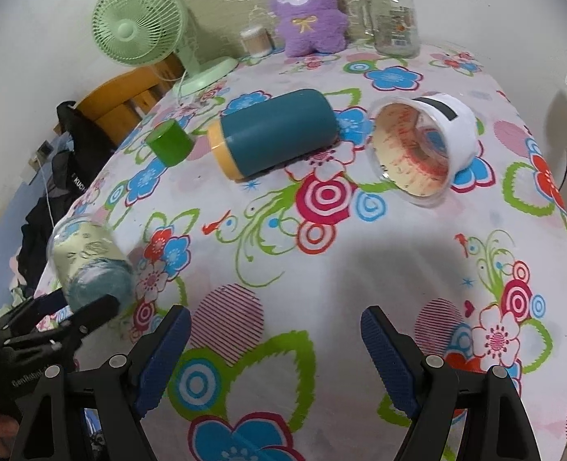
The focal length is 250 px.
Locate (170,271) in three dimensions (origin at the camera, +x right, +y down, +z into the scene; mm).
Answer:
(-100, 36, 207)

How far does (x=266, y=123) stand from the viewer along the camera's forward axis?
199mm

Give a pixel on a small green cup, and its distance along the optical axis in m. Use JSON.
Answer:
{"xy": [168, 143], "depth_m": 0.282}

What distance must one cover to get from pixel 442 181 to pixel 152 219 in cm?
28.4

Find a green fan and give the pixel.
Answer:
[141,30]

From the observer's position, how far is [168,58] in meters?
0.53

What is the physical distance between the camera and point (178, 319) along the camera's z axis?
0.10 metres

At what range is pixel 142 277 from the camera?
0.21m

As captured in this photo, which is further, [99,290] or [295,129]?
[295,129]

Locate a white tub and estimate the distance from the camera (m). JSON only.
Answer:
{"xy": [425, 150], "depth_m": 0.192}

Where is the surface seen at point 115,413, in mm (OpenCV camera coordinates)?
(-44, 47, 41)

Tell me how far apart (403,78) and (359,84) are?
6.8 centimetres

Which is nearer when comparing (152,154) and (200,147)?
(200,147)

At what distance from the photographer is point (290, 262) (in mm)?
178

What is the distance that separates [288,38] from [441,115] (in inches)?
15.98

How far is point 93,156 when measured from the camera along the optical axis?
794 mm

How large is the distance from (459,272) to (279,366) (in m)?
0.13

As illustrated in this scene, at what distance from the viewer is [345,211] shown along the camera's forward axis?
0.614ft

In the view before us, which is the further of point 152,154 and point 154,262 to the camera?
point 152,154

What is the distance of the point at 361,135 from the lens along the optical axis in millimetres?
229

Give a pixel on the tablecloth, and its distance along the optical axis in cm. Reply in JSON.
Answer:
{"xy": [359, 272], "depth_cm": 15.8}
